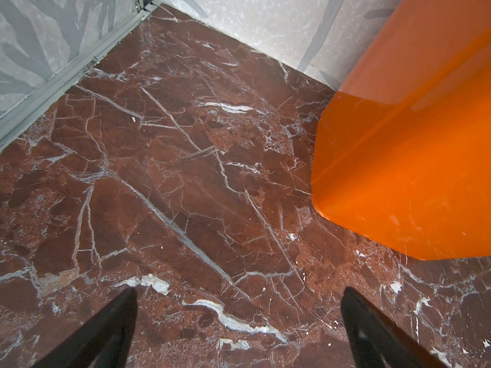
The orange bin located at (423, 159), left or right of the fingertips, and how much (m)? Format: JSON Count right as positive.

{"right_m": 0.165}

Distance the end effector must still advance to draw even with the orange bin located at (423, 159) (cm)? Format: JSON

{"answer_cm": 10.7}

